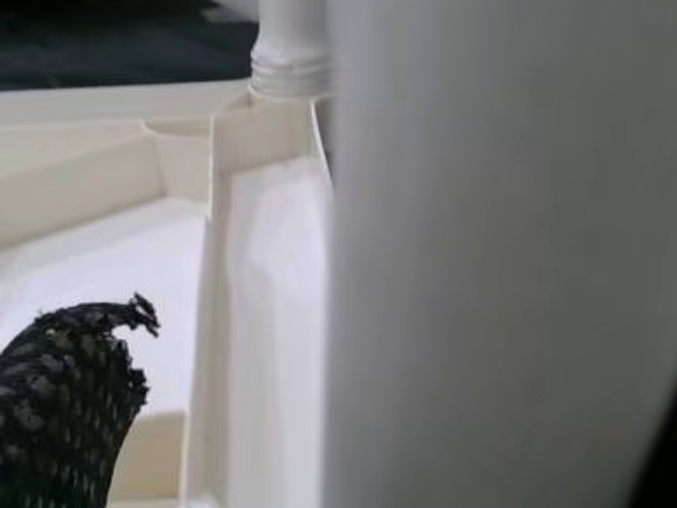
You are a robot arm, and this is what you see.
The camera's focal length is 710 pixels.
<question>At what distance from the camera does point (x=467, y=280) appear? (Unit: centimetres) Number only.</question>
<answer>5.8</answer>
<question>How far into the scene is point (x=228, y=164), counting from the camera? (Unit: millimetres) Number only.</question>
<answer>365</answer>
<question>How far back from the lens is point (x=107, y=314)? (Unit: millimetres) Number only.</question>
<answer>91</answer>
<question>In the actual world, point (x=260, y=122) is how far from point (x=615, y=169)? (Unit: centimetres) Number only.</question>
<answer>33.1</answer>
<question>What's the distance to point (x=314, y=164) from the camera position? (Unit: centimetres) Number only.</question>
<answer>36.9</answer>
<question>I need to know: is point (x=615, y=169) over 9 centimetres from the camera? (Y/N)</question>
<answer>N</answer>
